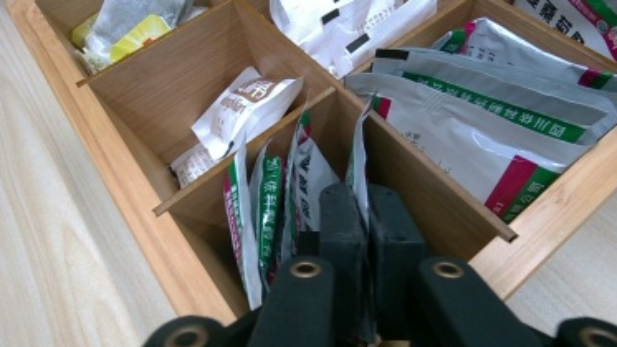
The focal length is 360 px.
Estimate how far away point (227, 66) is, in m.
0.172
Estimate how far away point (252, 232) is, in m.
0.093
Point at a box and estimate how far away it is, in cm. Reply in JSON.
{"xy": [133, 106], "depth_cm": 15.5}
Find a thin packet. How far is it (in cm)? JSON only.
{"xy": [571, 118], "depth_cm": 10.8}
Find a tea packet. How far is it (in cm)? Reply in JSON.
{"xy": [483, 42], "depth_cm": 13.0}
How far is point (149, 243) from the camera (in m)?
0.102
